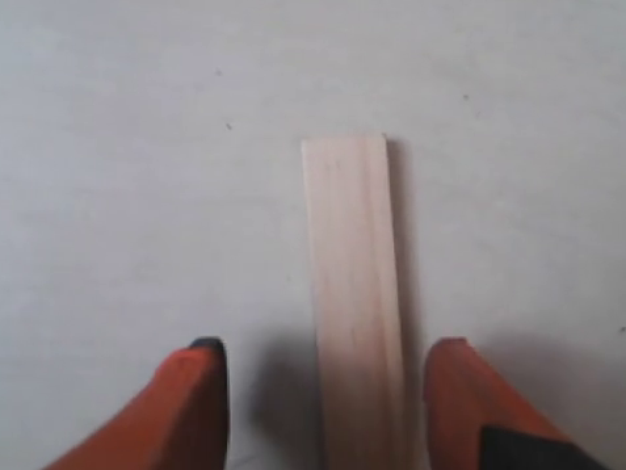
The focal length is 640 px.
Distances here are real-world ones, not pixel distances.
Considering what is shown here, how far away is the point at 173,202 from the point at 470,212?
0.210 ft

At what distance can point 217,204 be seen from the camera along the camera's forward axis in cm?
13.8

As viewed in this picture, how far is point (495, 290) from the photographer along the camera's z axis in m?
0.141

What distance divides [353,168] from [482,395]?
0.059m

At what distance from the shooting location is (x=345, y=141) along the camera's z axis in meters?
0.137

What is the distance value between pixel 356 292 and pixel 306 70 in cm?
4.9

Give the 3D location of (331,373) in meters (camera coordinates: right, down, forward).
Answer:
(0.004, 0.029, 0.135)

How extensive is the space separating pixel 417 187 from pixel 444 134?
0.042 ft

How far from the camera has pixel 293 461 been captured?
0.139 meters

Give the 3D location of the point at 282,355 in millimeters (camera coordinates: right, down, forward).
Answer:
(-6, 26, 139)

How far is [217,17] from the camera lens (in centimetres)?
13.7

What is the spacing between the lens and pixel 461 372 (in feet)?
0.333

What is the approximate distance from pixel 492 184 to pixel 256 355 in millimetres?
63

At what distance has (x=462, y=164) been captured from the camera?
0.140 m

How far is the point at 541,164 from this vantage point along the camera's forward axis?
0.141 m

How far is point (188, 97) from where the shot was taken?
0.137 m

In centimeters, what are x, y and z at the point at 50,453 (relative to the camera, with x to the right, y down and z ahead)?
(-5.4, 4.5, 13.7)
